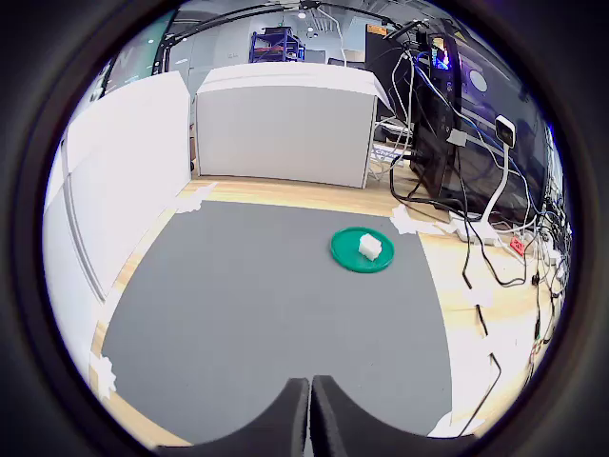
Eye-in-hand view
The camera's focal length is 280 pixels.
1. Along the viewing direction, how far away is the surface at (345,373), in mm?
Estimated at 207 millimetres.
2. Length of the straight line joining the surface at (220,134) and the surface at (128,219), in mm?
249 millimetres or so.
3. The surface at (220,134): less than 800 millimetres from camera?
Yes
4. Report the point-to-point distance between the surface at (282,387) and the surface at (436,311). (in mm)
~189 millimetres
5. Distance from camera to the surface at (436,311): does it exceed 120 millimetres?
Yes
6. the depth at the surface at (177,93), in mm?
Its depth is about 348 millimetres.
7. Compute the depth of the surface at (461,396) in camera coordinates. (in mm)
About 159 millimetres.
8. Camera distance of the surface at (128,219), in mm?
I'd estimate 299 millimetres.
